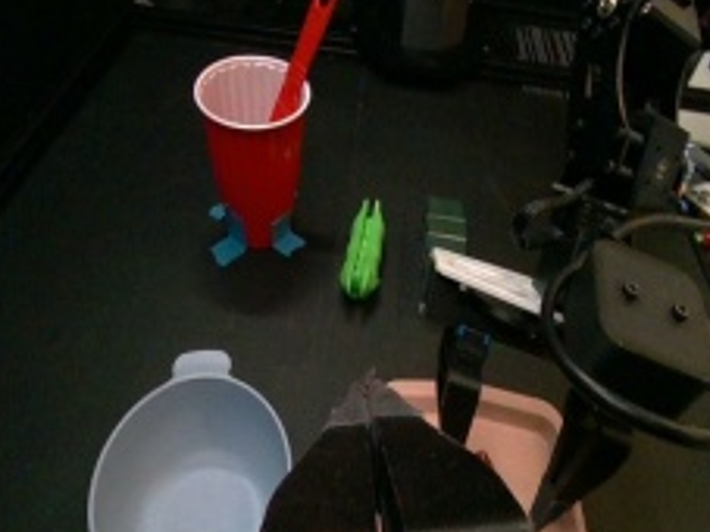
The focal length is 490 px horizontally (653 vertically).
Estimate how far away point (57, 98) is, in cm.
58.3
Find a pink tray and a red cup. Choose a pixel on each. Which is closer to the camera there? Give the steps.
Pink tray: at (520, 433), depth ≈ 39.0 cm
Red cup: at (254, 161), depth ≈ 43.1 cm
Compare the depths: 39.0 < 43.1
Answer: pink tray
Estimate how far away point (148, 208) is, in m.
0.507
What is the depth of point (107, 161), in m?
0.546
